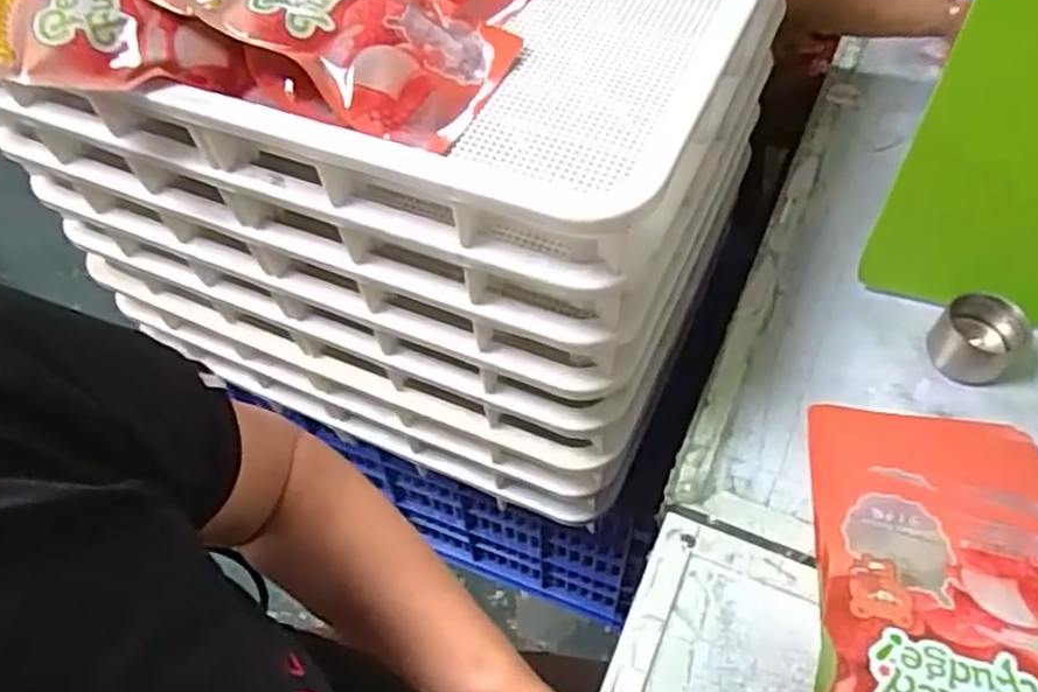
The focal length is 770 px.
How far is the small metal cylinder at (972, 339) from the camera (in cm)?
63.3
